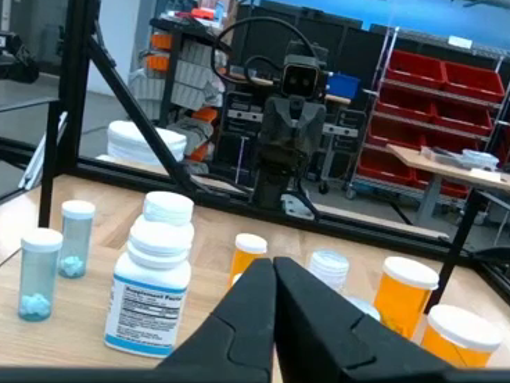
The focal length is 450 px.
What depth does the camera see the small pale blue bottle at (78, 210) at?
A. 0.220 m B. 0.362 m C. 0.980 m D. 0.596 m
B
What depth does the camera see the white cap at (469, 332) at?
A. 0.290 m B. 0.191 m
A
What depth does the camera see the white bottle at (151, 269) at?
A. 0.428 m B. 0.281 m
B
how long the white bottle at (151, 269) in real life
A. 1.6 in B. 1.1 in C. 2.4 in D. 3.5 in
D
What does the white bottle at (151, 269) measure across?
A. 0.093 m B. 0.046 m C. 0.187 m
B
